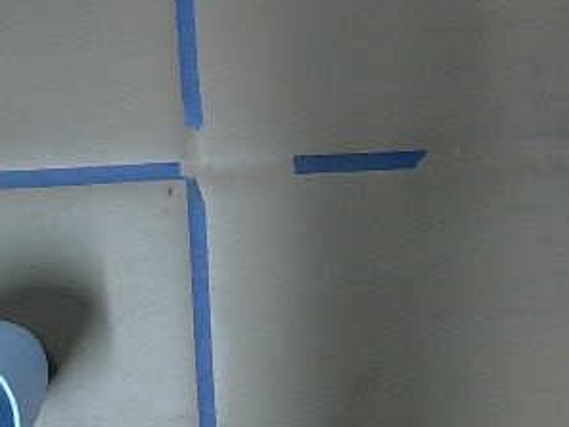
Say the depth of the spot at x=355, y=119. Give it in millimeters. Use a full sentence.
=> From the viewpoint of this photo, the spot at x=355, y=119 is 497 mm away.
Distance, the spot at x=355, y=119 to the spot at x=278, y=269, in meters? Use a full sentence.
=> The vector from the spot at x=355, y=119 to the spot at x=278, y=269 has a length of 0.095 m.
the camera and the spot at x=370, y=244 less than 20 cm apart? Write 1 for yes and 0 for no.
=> 0
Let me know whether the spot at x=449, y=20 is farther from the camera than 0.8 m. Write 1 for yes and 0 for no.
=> 0
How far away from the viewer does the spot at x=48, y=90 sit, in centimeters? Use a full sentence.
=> Seen from the camera, the spot at x=48, y=90 lies at a depth of 49.4 cm.
